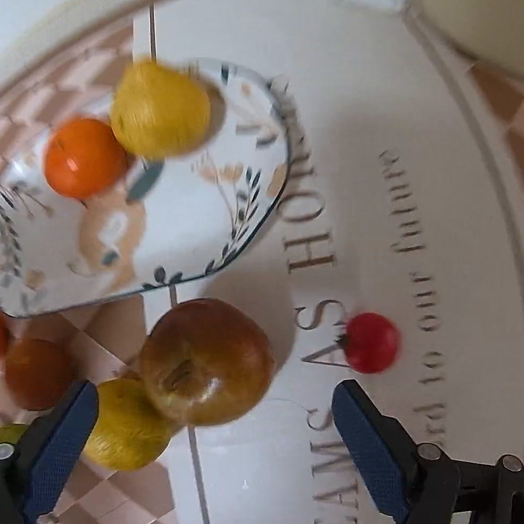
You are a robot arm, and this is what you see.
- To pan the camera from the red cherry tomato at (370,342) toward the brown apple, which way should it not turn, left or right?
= right
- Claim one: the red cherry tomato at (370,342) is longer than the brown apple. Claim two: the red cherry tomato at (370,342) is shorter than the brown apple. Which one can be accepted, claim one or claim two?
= claim two
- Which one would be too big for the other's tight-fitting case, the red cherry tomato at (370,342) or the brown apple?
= the brown apple
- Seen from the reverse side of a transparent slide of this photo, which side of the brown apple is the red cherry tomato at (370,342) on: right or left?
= left
